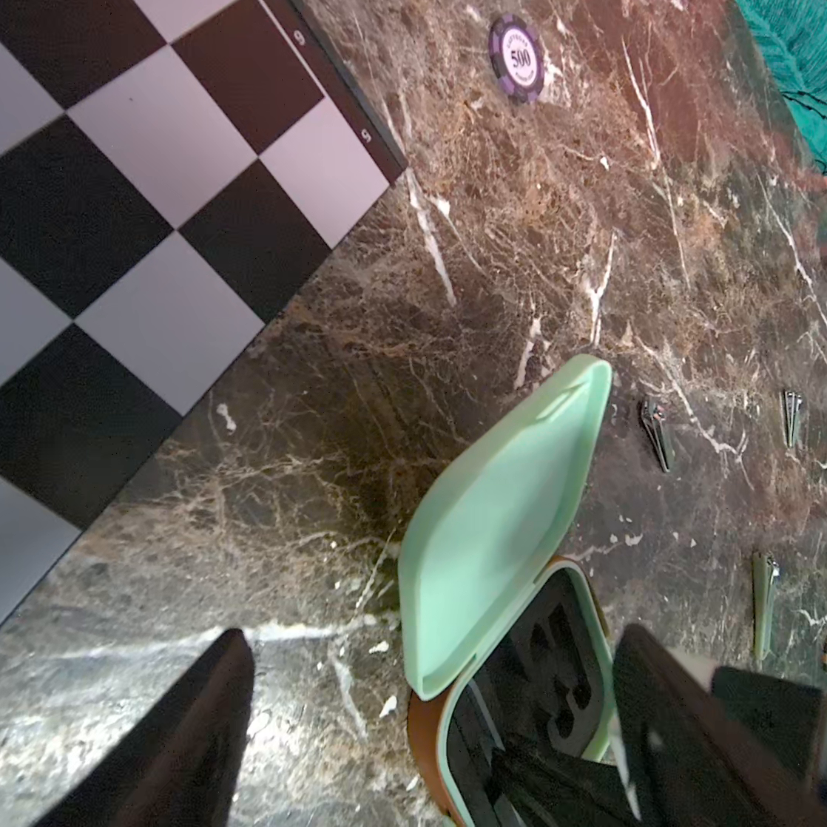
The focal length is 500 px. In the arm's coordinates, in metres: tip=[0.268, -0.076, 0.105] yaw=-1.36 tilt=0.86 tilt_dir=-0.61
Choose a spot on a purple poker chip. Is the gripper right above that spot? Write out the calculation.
Purple poker chip: at (518, 59)
Where the gripper would land: (251, 551)
Offset right in the picture ≈ 0.126 m
Offset up in the picture ≈ 0.210 m
Picture right, in the arm's axes = (cos(yaw), sin(yaw)) = (cos(-1.36), sin(-1.36)) = (0.209, -0.978)
Picture up, in the arm's axes = (-sin(yaw), cos(yaw)) = (0.978, 0.209)
Move = offset right * picture right + offset up * picture up = 0.126 * (0.209, -0.978) + 0.210 * (0.978, 0.209) = (0.232, -0.079) m
Goal = tip + move = (0.268, -0.076) + (0.232, -0.079) = (0.500, -0.155) m
Length of the move = sqrt(0.232^2 + (-0.079)^2) = 0.245 m
Lined up (within 0.02 m)? 0.245 >= 0.02, so no
